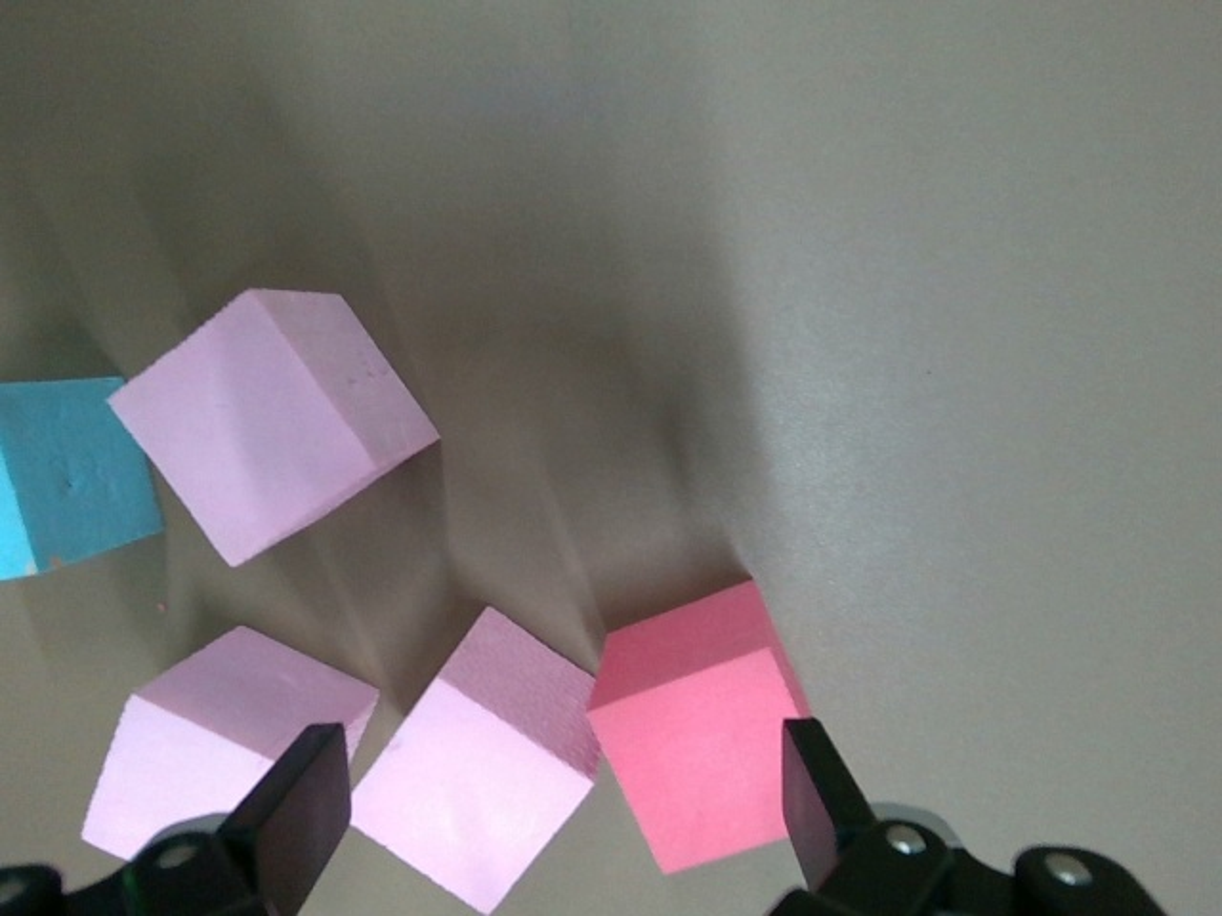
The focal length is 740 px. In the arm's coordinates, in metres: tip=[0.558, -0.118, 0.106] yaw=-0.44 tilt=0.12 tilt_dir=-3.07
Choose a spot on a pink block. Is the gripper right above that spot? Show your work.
Pink block: pixel (273, 415)
Spot straight below the gripper: (614, 571)
Error right in the picture: about -0.096 m
Error up in the picture: about 0.064 m
Picture right, in the arm's axes = (cos(yaw), sin(yaw)) = (cos(-0.44), sin(-0.44)) = (0.905, -0.426)
Picture up, in the arm's axes = (-sin(yaw), cos(yaw)) = (0.426, 0.905)
Move = error right * picture right + error up * picture up = -0.096 * (0.905, -0.426) + 0.064 * (0.426, 0.905) = (-0.060, 0.099) m
Target = tip + move = (0.558, -0.118) + (-0.060, 0.099) = (0.498, -0.019) m
Distance to move = sqrt((-0.060)^2 + 0.099^2) = 0.116 m
Lined up (within 0.02 m)? 0.116 >= 0.02, so no
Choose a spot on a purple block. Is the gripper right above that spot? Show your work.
Purple block: pixel (489, 764)
Spot straight below the gripper: (614, 571)
Error right in the picture: about -0.034 m
Error up in the picture: about -0.043 m
Picture right, in the arm's axes = (cos(yaw), sin(yaw)) = (cos(-0.44), sin(-0.44)) = (0.905, -0.426)
Picture up, in the arm's axes = (-sin(yaw), cos(yaw)) = (0.426, 0.905)
Move = error right * picture right + error up * picture up = -0.034 * (0.905, -0.426) + (-0.043) * (0.426, 0.905) = (-0.049, -0.024) m
Target = tip + move = (0.558, -0.118) + (-0.049, -0.024) = (0.509, -0.142) m
Distance to move = sqrt((-0.049)^2 + (-0.024)^2) = 0.055 m
Lined up (within 0.02 m)? 0.055 >= 0.02, so no
